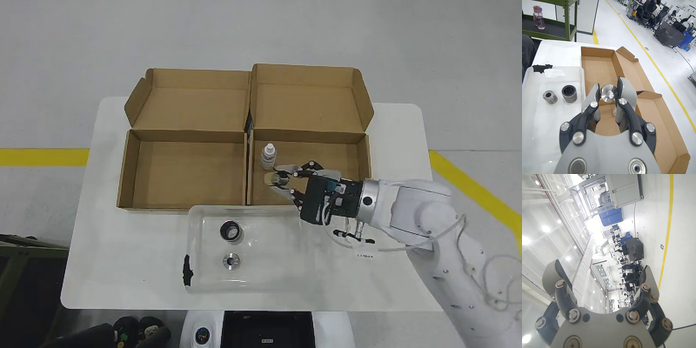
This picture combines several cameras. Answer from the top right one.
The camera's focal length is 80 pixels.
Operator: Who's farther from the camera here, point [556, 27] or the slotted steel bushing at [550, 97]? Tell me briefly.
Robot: It would be point [556, 27].
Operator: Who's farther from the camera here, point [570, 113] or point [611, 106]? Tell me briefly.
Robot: It would be point [611, 106].
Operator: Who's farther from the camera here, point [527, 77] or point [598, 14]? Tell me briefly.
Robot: It would be point [598, 14].
